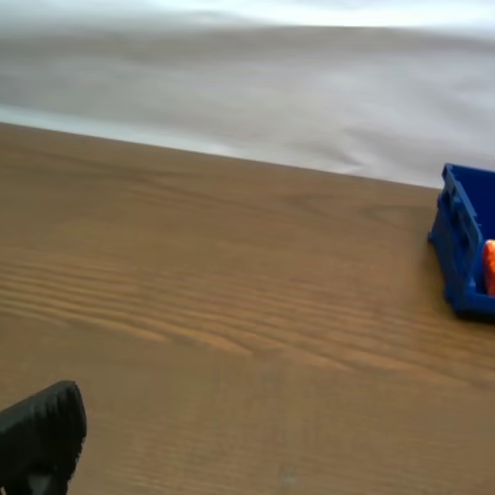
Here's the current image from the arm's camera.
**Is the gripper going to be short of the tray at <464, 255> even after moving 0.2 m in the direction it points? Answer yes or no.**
yes

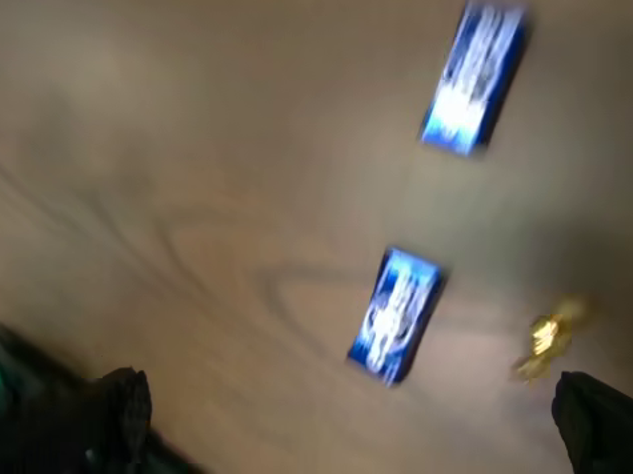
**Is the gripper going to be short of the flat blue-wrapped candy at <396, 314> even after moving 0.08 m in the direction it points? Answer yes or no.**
yes

